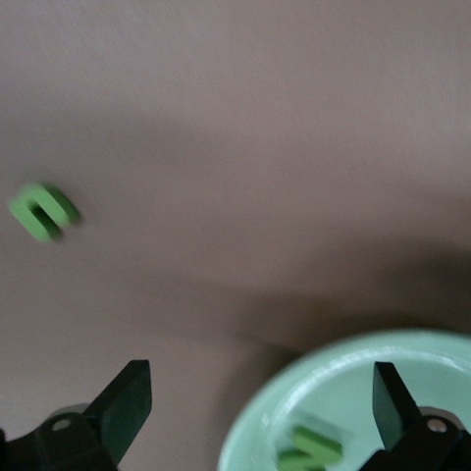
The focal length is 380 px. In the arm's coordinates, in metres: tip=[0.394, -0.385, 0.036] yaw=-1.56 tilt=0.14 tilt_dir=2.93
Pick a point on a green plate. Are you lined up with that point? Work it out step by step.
Green plate: at (466, 377)
Where the gripper would land: (269, 334)
Error right in the picture ~ 0.107 m
Error up in the picture ~ -0.023 m
Picture right, in the arm's axes = (cos(yaw), sin(yaw)) = (cos(-1.56), sin(-1.56)) = (0.011, -1.000)
Picture up, in the arm's axes = (-sin(yaw), cos(yaw)) = (1.000, 0.011)
Move = error right * picture right + error up * picture up = 0.107 * (0.011, -1.000) + (-0.023) * (1.000, 0.011) = (-0.022, -0.107) m
Target = tip + move = (0.394, -0.385) + (-0.022, -0.107) = (0.372, -0.492) m
Distance to move = sqrt((-0.022)**2 + (-0.107)**2) = 0.109 m
Lined up (within 0.02 m)? 0.109 >= 0.02, so no
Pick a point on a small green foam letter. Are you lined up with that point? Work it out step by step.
Small green foam letter: at (41, 208)
Where the gripper would land: (269, 334)
Error right in the picture ~ -0.115 m
Error up in the picture ~ 0.072 m
Picture right, in the arm's axes = (cos(yaw), sin(yaw)) = (cos(-1.56), sin(-1.56)) = (0.011, -1.000)
Picture up, in the arm's axes = (-sin(yaw), cos(yaw)) = (1.000, 0.011)
Move = error right * picture right + error up * picture up = -0.115 * (0.011, -1.000) + 0.072 * (1.000, 0.011) = (0.071, 0.116) m
Target = tip + move = (0.394, -0.385) + (0.071, 0.116) = (0.465, -0.269) m
Distance to move = sqrt(0.071**2 + 0.116**2) = 0.136 m
Lined up (within 0.02 m)? 0.136 >= 0.02, so no
